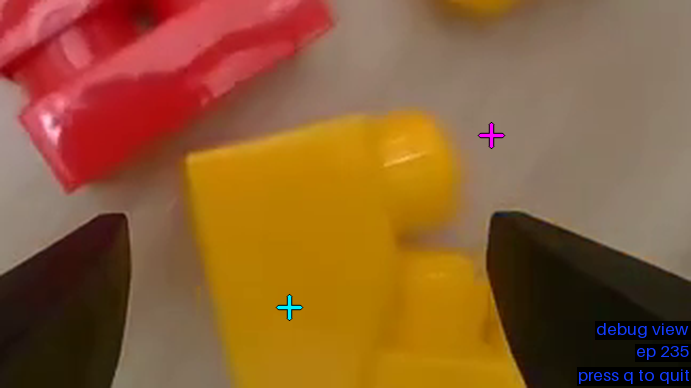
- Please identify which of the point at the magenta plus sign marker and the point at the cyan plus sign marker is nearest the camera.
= point at the cyan plus sign marker
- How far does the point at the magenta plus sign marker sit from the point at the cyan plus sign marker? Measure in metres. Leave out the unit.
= 0.075
